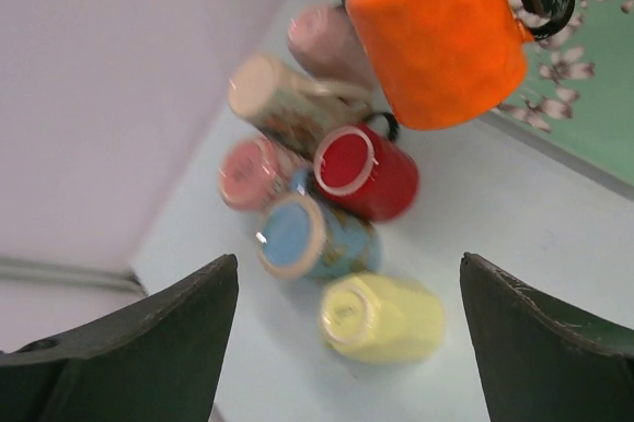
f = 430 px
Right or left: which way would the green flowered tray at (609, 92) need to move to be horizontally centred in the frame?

Left

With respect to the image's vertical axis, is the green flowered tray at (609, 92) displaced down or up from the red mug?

Up

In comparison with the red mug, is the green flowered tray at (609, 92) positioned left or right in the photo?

Right

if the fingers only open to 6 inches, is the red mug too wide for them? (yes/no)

No

